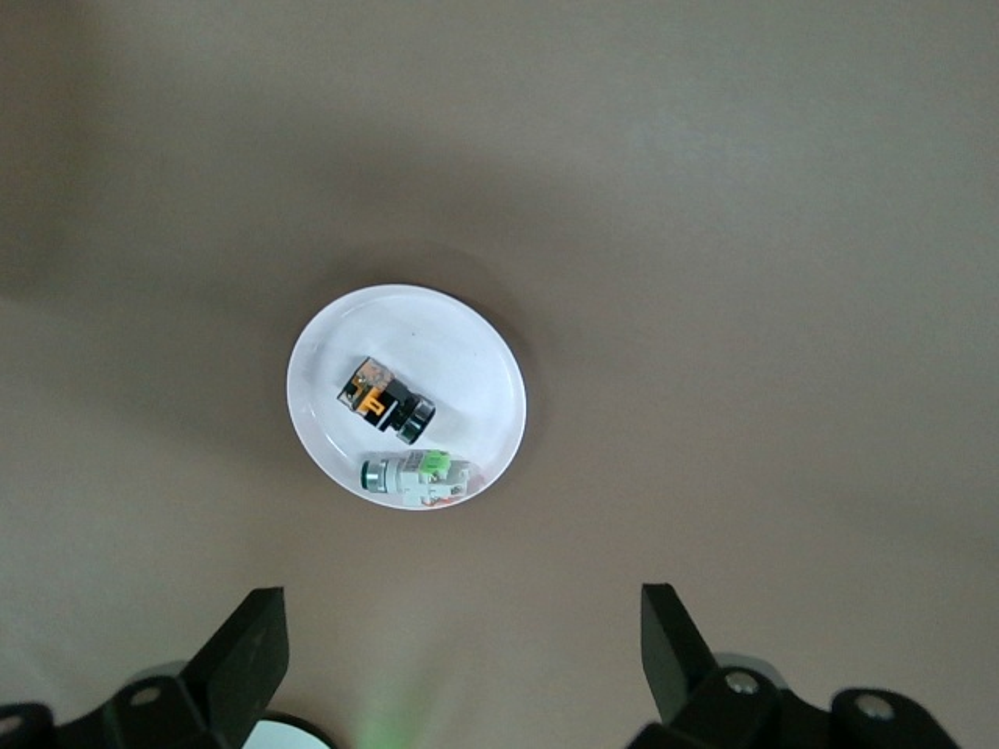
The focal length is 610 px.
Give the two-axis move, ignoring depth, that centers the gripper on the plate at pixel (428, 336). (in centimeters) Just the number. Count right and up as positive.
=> (-4.2, +5.6)
